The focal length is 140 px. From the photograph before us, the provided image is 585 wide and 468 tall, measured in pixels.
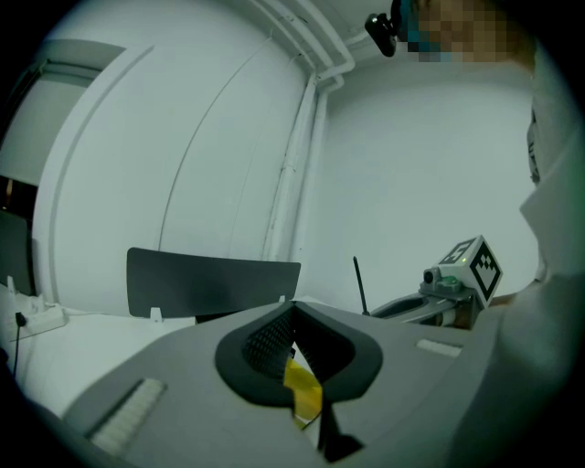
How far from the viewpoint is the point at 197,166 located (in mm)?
480

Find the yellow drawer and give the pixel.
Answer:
(303, 396)

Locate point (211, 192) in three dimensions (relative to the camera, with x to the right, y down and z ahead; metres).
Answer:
(-0.354, -0.181, 0.540)

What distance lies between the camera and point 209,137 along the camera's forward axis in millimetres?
489

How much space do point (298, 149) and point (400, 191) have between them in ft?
2.350

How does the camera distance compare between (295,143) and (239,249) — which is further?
(295,143)

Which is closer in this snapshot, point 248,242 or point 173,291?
point 173,291

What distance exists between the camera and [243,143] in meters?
0.614

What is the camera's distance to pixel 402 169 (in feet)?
2.448

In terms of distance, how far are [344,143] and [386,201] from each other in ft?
2.185

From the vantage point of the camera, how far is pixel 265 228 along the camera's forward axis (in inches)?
30.54

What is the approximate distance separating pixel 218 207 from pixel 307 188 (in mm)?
586

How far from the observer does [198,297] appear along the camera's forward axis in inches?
16.62

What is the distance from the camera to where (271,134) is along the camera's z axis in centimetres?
73.1

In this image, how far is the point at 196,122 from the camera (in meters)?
0.431

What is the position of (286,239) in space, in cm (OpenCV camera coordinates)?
(-4.0, 3.4, 88.4)

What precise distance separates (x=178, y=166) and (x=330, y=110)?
1.685m

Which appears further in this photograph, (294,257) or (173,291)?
(294,257)
